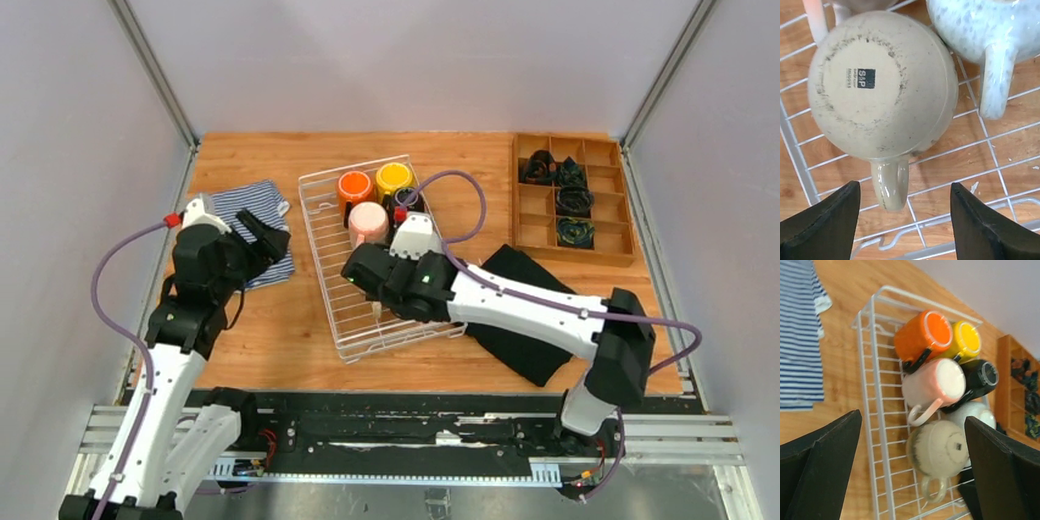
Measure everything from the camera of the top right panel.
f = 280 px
In the photo, the beige cup at (879, 86) is found to the left of the gripper.
The lateral correction needed for the whitish-grey cup at (996, 15) is to the right.
